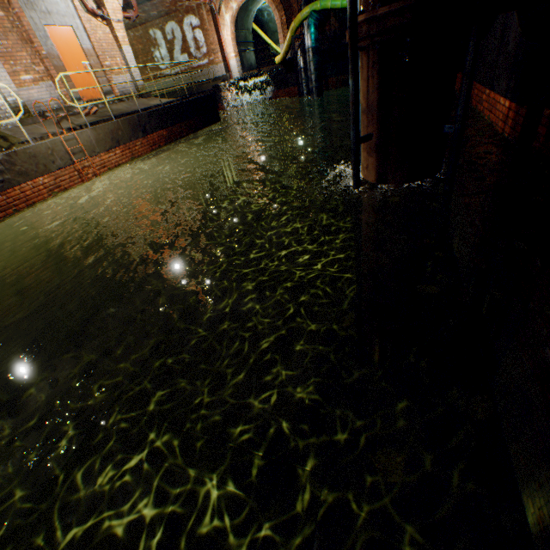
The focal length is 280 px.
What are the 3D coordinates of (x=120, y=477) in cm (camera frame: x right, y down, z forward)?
(-298, 392, 532)

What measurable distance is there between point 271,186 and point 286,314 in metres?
10.2

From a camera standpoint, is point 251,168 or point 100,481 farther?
point 251,168

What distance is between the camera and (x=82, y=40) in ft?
32.0

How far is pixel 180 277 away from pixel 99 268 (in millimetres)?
2502

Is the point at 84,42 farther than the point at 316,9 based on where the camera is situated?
No

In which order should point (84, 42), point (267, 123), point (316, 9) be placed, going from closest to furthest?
point (84, 42)
point (316, 9)
point (267, 123)

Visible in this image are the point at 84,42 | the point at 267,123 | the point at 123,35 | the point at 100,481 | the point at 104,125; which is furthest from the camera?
the point at 267,123

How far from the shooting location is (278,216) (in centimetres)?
1299

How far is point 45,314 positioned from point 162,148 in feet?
22.4

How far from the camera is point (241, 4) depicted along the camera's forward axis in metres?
17.0

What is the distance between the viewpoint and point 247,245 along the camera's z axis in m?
11.4

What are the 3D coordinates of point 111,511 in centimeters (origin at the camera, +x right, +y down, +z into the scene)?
(-293, 423, 492)

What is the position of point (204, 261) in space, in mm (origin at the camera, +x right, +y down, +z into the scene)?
(-2743, -515, 10641)

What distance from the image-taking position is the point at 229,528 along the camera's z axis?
4395 millimetres

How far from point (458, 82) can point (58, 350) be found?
12.9 meters

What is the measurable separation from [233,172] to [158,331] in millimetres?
10551

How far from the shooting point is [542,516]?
9.26 ft

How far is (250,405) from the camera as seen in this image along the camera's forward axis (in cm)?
594

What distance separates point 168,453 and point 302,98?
17546mm

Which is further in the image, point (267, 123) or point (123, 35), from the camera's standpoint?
point (267, 123)

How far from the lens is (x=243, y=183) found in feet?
52.2

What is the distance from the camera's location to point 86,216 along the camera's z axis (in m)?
8.02
